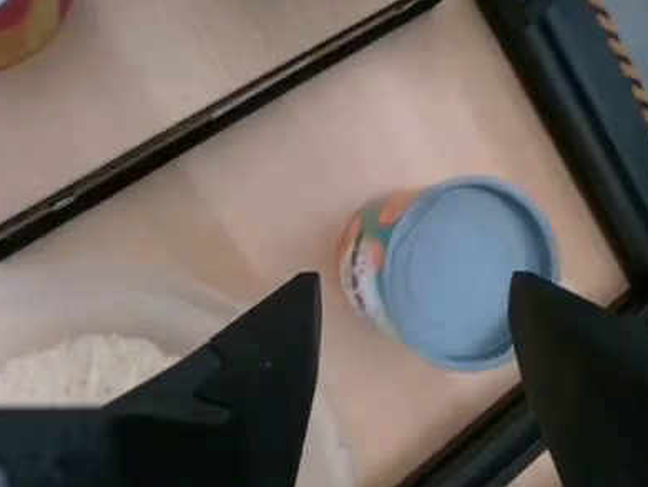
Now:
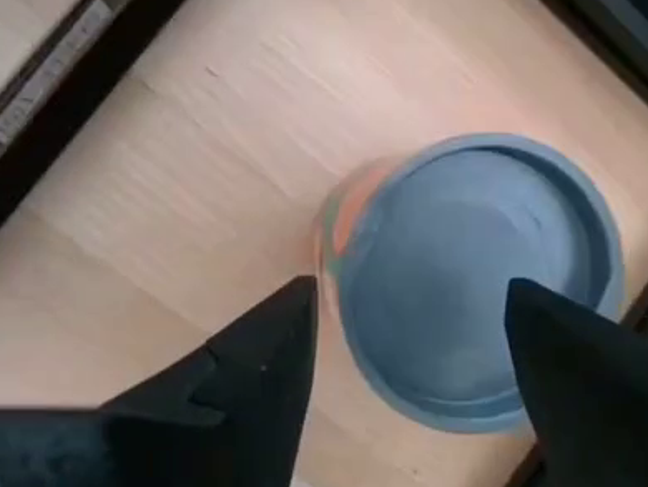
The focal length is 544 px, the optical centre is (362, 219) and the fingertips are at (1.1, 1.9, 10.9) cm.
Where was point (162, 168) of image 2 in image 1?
[272, 159]
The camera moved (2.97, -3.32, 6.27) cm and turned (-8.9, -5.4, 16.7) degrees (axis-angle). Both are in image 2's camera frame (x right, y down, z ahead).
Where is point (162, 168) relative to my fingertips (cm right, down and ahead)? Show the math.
In image 1: (272, 159)
Lens distortion: small
With the camera's turn undone = (272, 159) rotated by (8.9, 5.4, -16.7) degrees = (296, 95)
Parallax in x = 296 - 162 = 134 px
Pixels from centre = 296 - 362 = -66 px
Depth = (focal length · move right - pixels from centre · move ahead) / parallax = (544 · 2.97 - (-66) · 6.27) / 134 = (1615.68 - (-413.82)) / 134 = 2029.5 / 134 = 15.1 cm
Right of the camera = (x - centre x) · depth / focal length = (162 - 362) · 15.1 / 544 = -5.6 cm
Down from the camera = (y - centre y) · depth / focal length = (168 - 219) · 15.1 / 544 = -1.4 cm
From the fingertips = (right, down, depth) - fingertips = (-5.6, -1.4, 15.1) - (1.1, 1.9, 10.9) = (-6.7, -3.3, 4.2) cm
Between the fingers? no
